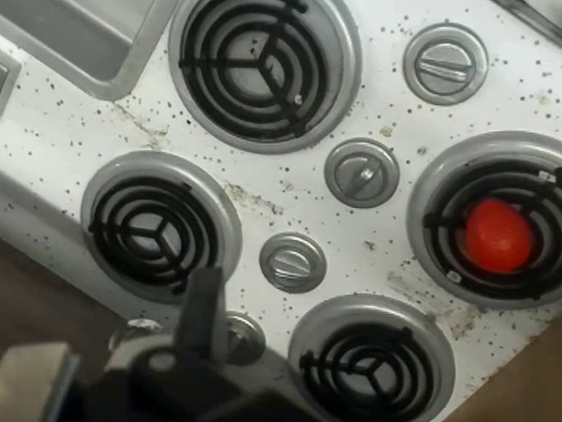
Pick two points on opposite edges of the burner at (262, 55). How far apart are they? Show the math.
True span ≈ 13.2 cm
Edge pixels: (174, 66), (357, 44)
Span in the image = sqrt((357 - 174)^2 + (66 - 44)^2) = 184 px
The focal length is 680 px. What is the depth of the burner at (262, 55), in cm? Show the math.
Distance from the camera = focal length * true span / span in the image = 680 * 13.2 / 184 = 48.8 cm
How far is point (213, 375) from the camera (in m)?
0.108
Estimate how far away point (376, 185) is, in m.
0.486
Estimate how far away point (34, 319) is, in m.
0.544
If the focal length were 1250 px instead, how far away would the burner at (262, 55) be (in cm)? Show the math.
Distance from the camera = focal length * true span / span in the image = 1250 * 13.2 / 184 = 89.7 cm
